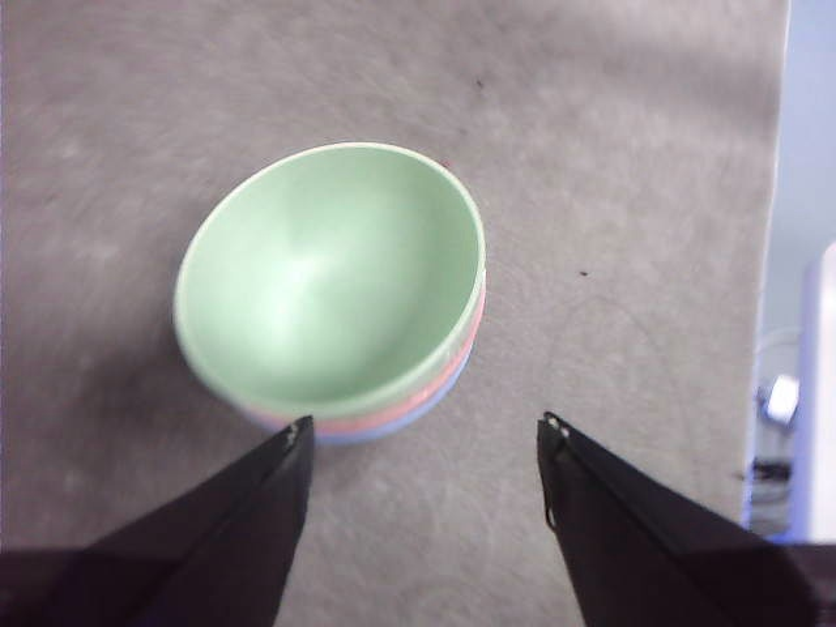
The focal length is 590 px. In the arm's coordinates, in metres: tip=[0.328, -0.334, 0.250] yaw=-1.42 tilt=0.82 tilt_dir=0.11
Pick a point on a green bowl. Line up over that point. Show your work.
Green bowl: at (325, 276)
Where the gripper would land: (413, 542)
Error right in the picture: about -0.055 m
Error up in the picture: about 0.145 m
Picture right, in the arm's axes = (cos(yaw), sin(yaw)) = (cos(-1.42), sin(-1.42)) = (0.150, -0.989)
Picture up, in the arm's axes = (-sin(yaw), cos(yaw)) = (0.989, 0.150)
Move = error right * picture right + error up * picture up = -0.055 * (0.150, -0.989) + 0.145 * (0.989, 0.150) = (0.135, 0.076) m
Target = tip + move = (0.328, -0.334) + (0.135, 0.076) = (0.463, -0.258) m
Distance to move = sqrt(0.135^2 + 0.076^2) = 0.155 m
Lined up to begin with (within 0.02 m)? 0.155 >= 0.02, so no
